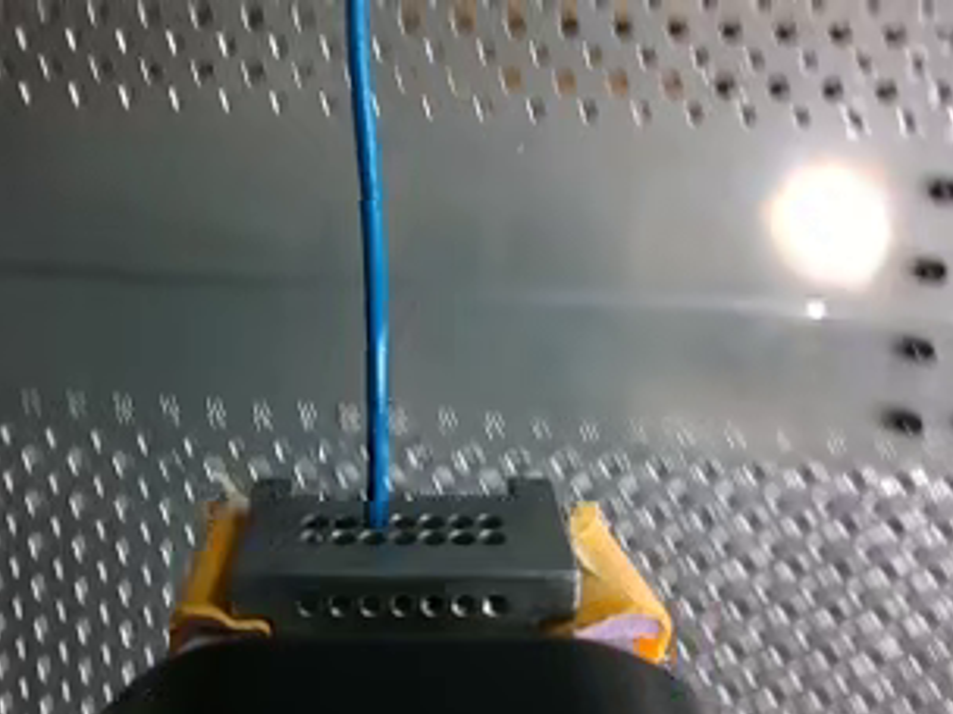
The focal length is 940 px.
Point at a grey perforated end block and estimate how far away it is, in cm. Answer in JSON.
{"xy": [468, 565], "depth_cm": 10.8}
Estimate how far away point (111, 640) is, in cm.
43.5
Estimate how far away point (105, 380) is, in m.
0.405
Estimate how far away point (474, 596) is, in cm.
10.7
